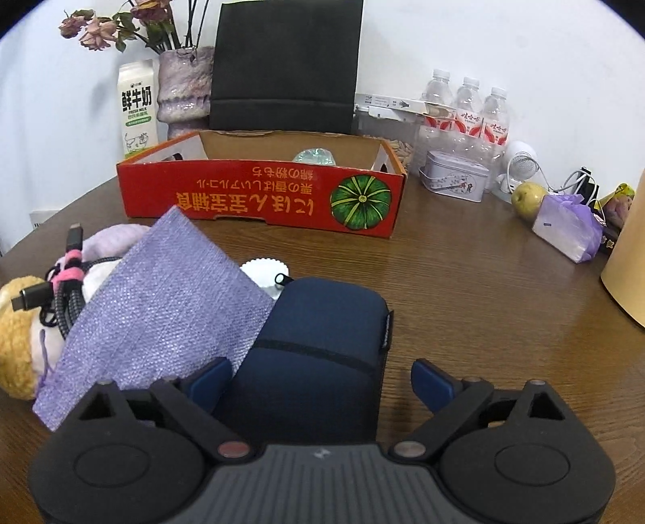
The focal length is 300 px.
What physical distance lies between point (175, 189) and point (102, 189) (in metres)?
0.289

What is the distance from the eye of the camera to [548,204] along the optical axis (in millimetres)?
345

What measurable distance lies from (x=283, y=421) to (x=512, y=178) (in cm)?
61.7

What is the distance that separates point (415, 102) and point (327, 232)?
0.903 feet

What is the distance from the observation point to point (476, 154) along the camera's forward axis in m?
0.485

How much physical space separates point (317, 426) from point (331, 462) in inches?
2.60

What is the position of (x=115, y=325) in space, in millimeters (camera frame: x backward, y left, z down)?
(-110, 93, 15)

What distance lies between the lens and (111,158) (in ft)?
2.005

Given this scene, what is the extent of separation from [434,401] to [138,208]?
363 millimetres

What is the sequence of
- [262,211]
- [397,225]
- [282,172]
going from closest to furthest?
1. [282,172]
2. [262,211]
3. [397,225]

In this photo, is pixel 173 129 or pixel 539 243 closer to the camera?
pixel 539 243

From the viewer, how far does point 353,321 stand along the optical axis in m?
0.163

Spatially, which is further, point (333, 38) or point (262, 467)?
point (333, 38)

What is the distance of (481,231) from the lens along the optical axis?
0.356 m

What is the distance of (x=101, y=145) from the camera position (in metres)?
0.586

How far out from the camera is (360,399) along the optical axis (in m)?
0.127

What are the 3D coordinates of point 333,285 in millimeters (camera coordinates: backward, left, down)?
(-186, -6, -3)

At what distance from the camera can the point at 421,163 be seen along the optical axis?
1.668 feet

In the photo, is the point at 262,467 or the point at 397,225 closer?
the point at 262,467

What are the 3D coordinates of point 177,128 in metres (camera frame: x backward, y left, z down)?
(-0.461, 0.277, -0.308)

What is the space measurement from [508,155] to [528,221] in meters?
0.151

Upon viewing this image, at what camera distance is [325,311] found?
0.547 ft

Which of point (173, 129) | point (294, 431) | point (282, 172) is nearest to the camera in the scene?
point (294, 431)
